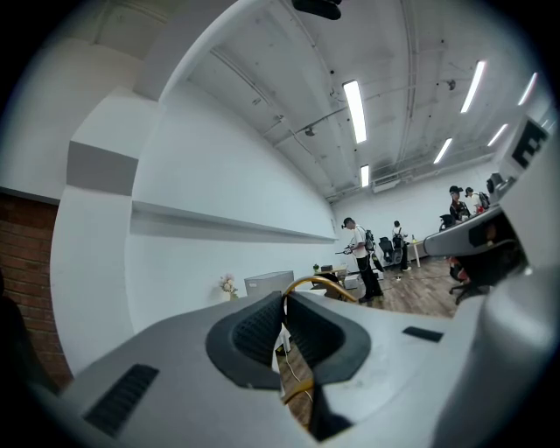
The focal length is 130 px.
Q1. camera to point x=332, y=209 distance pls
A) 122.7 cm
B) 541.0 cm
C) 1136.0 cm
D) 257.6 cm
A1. B) 541.0 cm

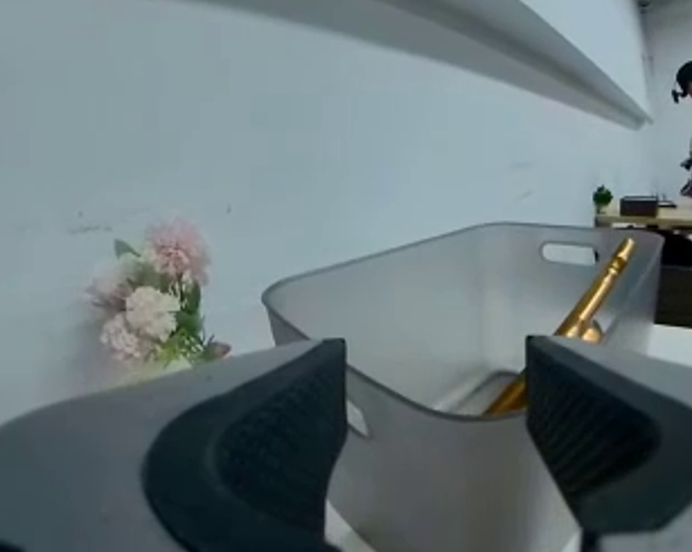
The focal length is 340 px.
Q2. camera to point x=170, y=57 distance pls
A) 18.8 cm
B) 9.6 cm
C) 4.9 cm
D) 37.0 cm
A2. D) 37.0 cm

